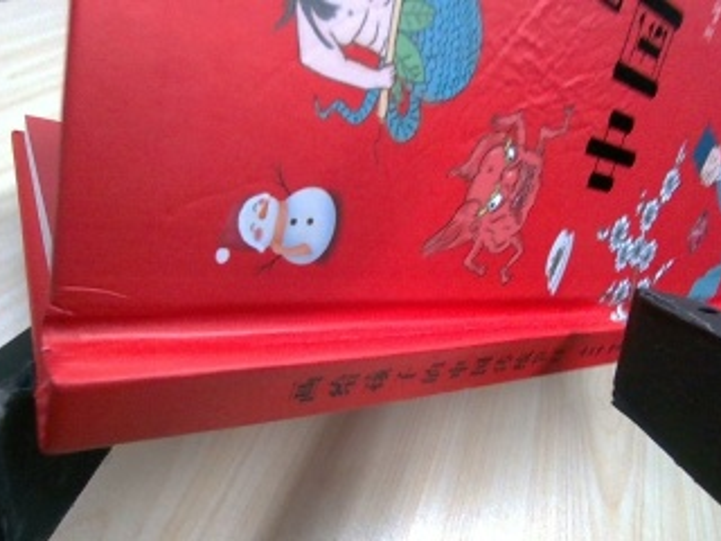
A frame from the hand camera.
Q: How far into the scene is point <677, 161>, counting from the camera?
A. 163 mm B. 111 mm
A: B.
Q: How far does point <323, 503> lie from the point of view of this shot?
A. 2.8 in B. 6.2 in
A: B.
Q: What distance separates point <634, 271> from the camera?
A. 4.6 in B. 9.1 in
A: A.
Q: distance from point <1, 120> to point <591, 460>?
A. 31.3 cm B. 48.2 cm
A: A.
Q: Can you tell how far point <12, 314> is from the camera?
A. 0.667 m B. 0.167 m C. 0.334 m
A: B.
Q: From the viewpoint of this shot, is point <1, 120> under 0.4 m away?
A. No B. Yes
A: B.
